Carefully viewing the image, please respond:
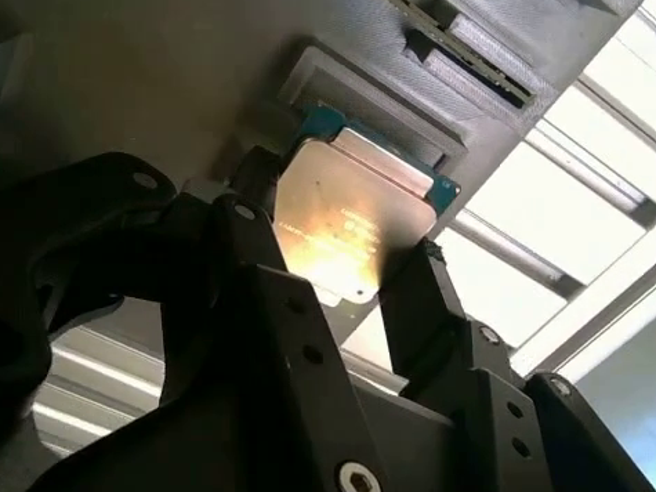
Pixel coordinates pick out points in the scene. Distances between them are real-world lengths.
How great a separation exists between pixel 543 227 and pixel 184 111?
0.438ft

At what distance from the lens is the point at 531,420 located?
0.092 meters

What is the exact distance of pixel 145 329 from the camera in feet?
0.702

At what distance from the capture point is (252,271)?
0.296 feet

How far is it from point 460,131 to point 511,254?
0.200ft

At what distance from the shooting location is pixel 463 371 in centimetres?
10.9

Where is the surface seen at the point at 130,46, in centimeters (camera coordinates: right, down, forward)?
(-5.7, -5.8, 15.7)

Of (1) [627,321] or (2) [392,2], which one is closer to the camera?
(2) [392,2]

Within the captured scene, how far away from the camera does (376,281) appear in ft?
0.509

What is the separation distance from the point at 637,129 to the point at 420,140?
79 mm

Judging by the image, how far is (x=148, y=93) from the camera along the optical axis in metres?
0.164

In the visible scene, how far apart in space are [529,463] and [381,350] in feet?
0.496

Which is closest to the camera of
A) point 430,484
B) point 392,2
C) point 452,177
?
point 430,484

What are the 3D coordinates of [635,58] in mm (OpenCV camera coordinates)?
(96, -59, 170)

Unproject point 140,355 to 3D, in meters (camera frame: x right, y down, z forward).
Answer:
(-0.080, 0.047, 0.231)

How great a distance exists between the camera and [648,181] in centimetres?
19.4

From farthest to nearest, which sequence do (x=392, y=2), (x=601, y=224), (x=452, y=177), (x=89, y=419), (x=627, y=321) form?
(x=89, y=419), (x=627, y=321), (x=601, y=224), (x=452, y=177), (x=392, y=2)

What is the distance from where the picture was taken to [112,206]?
95 millimetres

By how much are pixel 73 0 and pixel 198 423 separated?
133mm

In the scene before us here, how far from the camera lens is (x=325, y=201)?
14.1cm

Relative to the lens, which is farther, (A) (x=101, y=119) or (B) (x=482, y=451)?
(A) (x=101, y=119)

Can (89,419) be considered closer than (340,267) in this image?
No

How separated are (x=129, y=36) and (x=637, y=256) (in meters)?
0.195
